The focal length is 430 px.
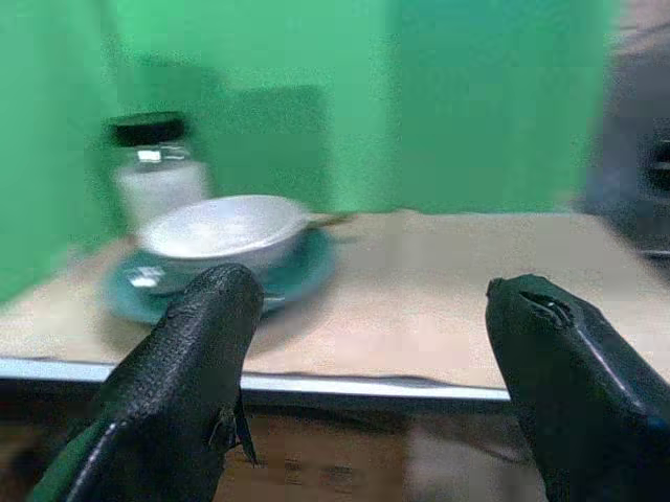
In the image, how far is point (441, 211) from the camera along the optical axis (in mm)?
568

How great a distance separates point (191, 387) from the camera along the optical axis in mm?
64

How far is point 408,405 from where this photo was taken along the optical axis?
273 millimetres

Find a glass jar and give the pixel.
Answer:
[157, 168]

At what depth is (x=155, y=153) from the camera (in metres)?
0.507

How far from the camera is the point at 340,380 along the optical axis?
29.4 centimetres

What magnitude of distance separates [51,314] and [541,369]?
45.0cm

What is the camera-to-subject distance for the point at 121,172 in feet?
1.681

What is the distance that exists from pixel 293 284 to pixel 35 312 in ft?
0.840

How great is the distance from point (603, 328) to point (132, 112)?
64.3 centimetres

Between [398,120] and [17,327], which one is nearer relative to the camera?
[17,327]

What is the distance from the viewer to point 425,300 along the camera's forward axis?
14.86 inches

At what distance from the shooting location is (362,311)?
1.205 feet

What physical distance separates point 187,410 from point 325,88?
0.518 meters

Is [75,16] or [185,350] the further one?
[75,16]

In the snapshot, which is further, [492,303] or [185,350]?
[492,303]

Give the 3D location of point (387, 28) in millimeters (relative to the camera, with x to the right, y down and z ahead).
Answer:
(57, -256, 490)

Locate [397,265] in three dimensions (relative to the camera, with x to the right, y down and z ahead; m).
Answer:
(0.061, 0.016, 0.441)
